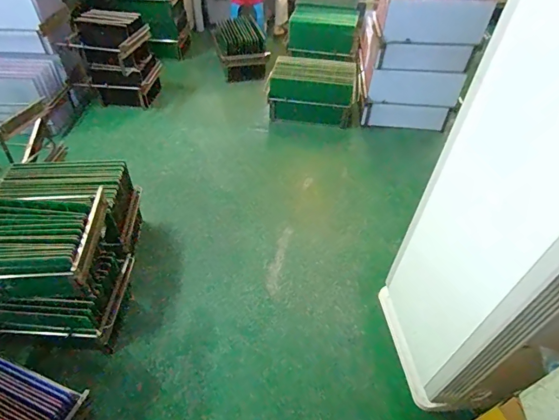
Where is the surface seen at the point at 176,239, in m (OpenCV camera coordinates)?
(-0.636, 0.185, 2.238)

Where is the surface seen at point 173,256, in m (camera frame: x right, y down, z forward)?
(-0.623, 0.278, 2.115)

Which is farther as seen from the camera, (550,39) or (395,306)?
(395,306)

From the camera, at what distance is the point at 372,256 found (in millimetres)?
2219

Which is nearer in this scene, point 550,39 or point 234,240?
point 550,39

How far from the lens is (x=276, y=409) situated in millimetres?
1497

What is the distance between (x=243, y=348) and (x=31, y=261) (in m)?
0.968

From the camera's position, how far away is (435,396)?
153.7 centimetres

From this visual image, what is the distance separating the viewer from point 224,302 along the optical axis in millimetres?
1886

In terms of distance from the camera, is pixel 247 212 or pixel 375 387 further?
pixel 247 212

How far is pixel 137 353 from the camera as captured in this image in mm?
1614

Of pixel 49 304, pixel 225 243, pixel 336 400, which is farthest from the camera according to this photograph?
pixel 225 243

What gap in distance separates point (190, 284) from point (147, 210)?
697 millimetres

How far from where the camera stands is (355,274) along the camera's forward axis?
2.115 meters

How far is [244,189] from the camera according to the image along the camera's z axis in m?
2.676

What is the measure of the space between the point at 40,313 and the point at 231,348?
2.745 feet

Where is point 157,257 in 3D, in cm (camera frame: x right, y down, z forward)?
(-70.8, 27.8, 209.0)

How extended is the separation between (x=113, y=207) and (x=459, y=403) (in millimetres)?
1811

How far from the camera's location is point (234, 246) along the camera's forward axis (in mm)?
2223

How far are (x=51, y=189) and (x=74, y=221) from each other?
0.562 meters

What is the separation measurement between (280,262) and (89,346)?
3.515 ft

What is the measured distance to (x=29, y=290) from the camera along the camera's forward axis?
1.438 metres

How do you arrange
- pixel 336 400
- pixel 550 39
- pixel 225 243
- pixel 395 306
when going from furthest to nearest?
1. pixel 225 243
2. pixel 395 306
3. pixel 336 400
4. pixel 550 39
